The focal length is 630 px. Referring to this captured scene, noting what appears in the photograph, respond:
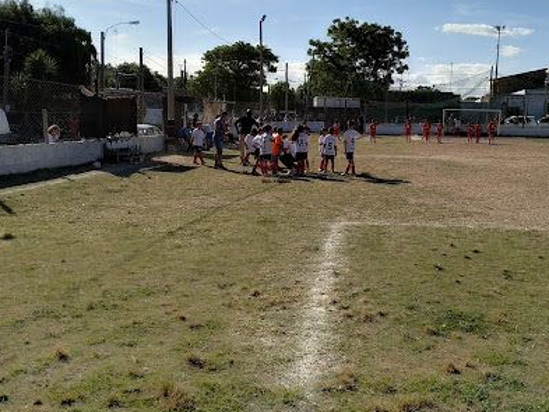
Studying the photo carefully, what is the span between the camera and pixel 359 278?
24.6 feet

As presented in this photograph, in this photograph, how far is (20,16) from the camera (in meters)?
51.9

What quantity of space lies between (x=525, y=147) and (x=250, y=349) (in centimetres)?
3267

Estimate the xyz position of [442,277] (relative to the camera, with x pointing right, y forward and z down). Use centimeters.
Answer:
(204, 755, 87)

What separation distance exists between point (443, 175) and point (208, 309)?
1437 cm

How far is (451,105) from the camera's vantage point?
2212 inches

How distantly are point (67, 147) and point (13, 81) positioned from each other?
5.47 meters

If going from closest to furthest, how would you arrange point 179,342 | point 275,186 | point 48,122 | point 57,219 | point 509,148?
point 179,342 < point 57,219 < point 275,186 < point 48,122 < point 509,148

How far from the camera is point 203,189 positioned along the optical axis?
49.9ft

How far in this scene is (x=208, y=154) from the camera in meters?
25.4

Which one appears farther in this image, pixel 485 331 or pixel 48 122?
pixel 48 122

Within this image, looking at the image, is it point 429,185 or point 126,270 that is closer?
point 126,270

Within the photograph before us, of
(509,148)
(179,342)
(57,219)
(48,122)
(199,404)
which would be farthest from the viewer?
(509,148)

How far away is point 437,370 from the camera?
487 centimetres

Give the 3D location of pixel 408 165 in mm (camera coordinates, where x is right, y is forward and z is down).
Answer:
(4820, 22416, -1456)

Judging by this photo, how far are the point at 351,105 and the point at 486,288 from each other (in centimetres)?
5097

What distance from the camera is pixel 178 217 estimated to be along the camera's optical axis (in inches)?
455

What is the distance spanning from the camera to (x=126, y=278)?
7498 mm

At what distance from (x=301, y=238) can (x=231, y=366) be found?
200 inches

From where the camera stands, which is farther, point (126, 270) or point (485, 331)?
point (126, 270)

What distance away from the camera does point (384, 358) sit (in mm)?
5138

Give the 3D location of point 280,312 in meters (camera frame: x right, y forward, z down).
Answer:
(0.06, 6.33, 1.05)

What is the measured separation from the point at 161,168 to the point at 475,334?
49.1ft
